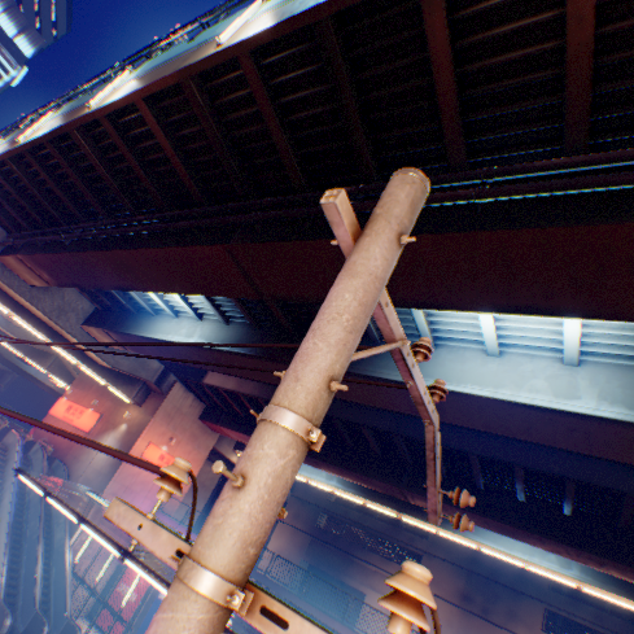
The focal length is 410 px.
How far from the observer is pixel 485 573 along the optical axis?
3522 cm

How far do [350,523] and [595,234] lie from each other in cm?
4236

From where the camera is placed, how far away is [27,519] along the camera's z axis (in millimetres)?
21920

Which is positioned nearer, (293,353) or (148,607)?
(293,353)

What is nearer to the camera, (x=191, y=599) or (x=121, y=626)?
(x=191, y=599)

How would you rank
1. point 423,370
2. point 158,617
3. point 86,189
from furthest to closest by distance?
point 86,189 → point 423,370 → point 158,617

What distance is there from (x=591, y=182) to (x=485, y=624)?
1530 inches

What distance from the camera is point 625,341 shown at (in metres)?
9.74

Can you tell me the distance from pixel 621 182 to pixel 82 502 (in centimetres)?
2975

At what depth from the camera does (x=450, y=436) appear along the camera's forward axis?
732 inches

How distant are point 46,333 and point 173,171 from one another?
16.8m

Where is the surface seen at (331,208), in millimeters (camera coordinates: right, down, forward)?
(56, -478, 1886)

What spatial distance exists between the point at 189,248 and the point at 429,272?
654cm

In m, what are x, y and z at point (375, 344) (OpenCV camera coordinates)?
(1.84, 0.92, 13.56)

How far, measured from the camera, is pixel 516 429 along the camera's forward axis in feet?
38.3

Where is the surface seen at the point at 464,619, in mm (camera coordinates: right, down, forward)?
(12043, 24875, 33645)

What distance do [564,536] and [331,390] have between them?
20.9 m

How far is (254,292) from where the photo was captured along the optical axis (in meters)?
11.8

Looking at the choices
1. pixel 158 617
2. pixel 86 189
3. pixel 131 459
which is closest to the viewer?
pixel 158 617

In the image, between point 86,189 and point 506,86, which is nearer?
point 506,86

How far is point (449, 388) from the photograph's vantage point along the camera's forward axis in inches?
453

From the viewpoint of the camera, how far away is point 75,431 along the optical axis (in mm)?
29598

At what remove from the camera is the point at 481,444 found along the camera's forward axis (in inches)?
704
